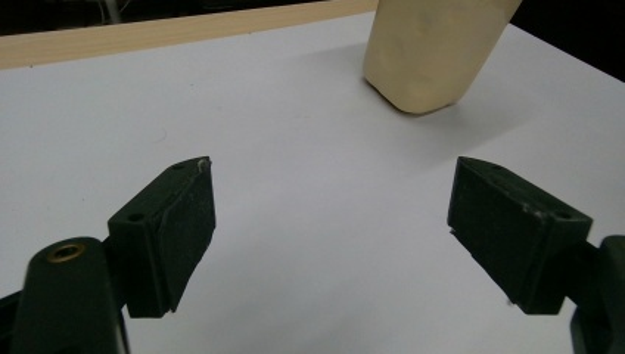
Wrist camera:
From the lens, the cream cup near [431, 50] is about 24 cm away.
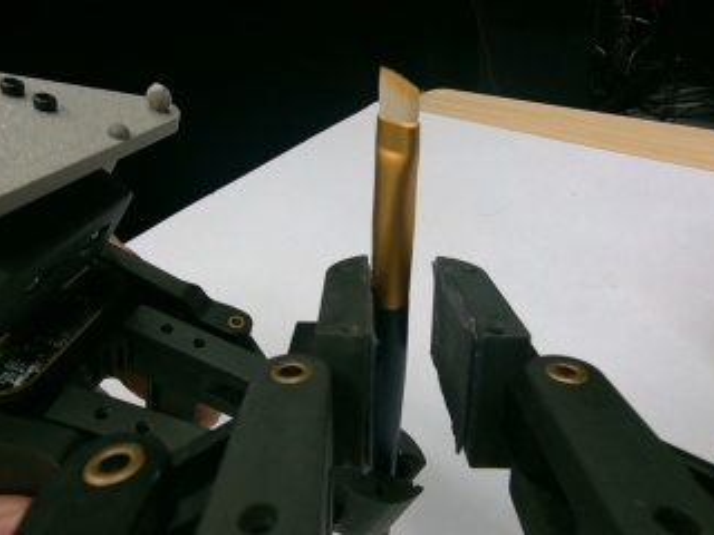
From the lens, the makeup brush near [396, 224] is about 9 cm away.
